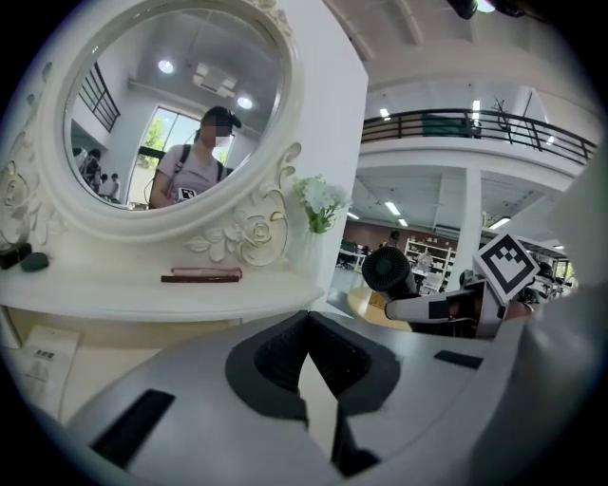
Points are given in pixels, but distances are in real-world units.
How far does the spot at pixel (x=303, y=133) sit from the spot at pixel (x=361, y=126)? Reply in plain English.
approx 46.8 centimeters

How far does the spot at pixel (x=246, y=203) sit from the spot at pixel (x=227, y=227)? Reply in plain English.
approx 6.0 centimeters

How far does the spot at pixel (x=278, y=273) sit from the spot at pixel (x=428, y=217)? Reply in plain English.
approx 505.9 centimeters

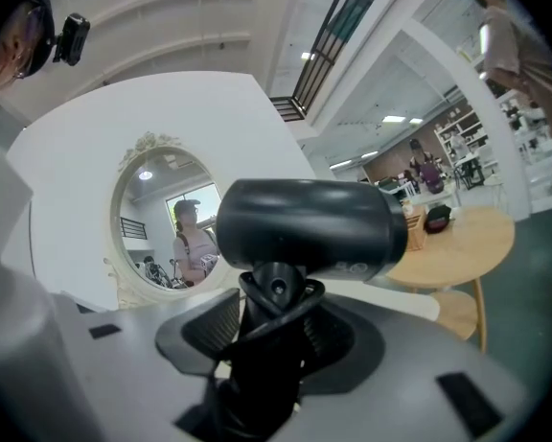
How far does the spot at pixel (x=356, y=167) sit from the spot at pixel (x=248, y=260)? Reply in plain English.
approx 649.3 centimeters

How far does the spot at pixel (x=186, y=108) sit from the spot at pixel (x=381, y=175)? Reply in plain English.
approx 621.0 centimeters

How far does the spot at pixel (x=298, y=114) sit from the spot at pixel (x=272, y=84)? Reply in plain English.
approx 100.2 centimeters

